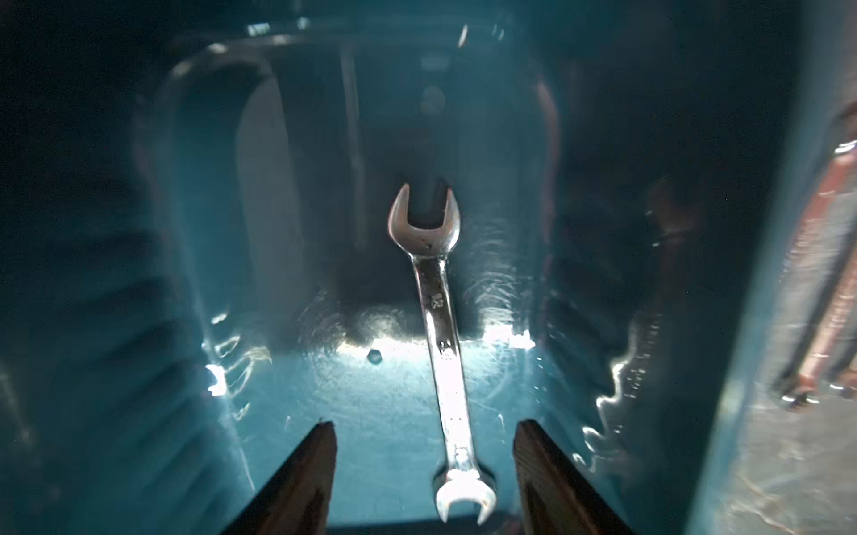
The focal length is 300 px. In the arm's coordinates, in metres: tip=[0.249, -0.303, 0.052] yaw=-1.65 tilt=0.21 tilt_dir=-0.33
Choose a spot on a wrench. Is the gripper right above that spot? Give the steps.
Wrench: pixel (439, 333)
Where the gripper would land: (421, 371)
Gap right in the picture ≈ 0.008 m
Gap up in the picture ≈ 0.018 m
Picture right, in the arm's axes = (cos(yaw), sin(yaw)) = (cos(-1.65), sin(-1.65)) = (-0.079, -0.997)
Picture up, in the arm's axes = (-sin(yaw), cos(yaw)) = (0.997, -0.079)
Move = gap right × picture right + gap up × picture up = 0.008 × (-0.079, -0.997) + 0.018 × (0.997, -0.079) = (0.017, -0.009) m
Target = tip + move = (0.249, -0.303) + (0.017, -0.009) = (0.266, -0.312) m
Length of the move = √(0.017² + (-0.009)²) = 0.019 m
Lined up (within 0.02 m)? 0.019 < 0.02, so yes
